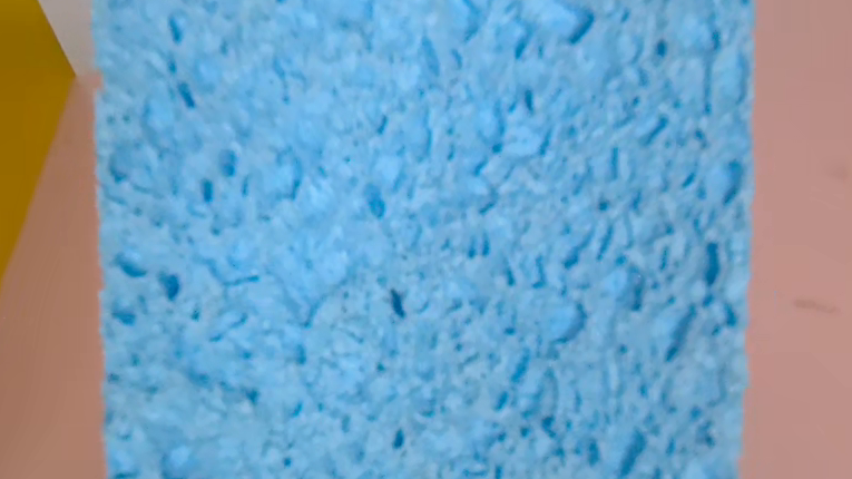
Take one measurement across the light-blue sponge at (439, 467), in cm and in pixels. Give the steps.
Actual span: about 6.3 cm
Edges: (107, 467), (737, 467)
Span in pixels = 737 - 107 = 630 px
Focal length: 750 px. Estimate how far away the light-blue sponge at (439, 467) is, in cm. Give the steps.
Distance from the camera = focal length * actual span / span in pixels = 750 * 6.3 / 630 = 7.5 cm
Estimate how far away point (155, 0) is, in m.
0.07
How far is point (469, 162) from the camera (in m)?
0.07
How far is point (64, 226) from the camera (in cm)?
20.3
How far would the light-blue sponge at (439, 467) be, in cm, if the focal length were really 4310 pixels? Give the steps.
Distance from the camera = focal length * actual span / span in pixels = 4310 * 6.3 / 630 = 43.1 cm
